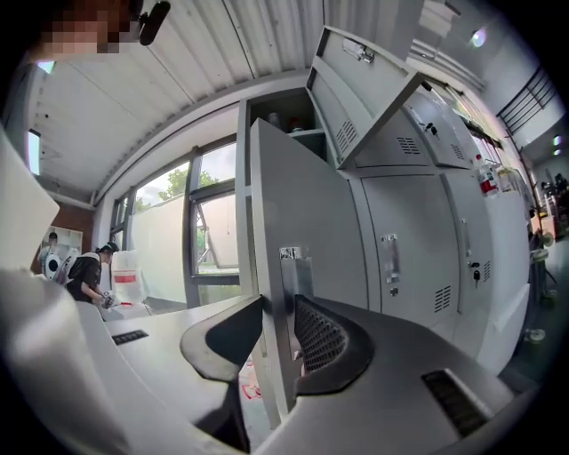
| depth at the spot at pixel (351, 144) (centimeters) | 25 |
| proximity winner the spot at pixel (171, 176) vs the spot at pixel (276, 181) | spot at pixel (276, 181) |
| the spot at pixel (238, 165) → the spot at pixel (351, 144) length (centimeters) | 30 |
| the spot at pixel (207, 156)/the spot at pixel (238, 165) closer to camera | spot at pixel (238, 165) |
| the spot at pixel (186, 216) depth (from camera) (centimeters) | 117 |
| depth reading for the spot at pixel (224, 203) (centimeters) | 126 |
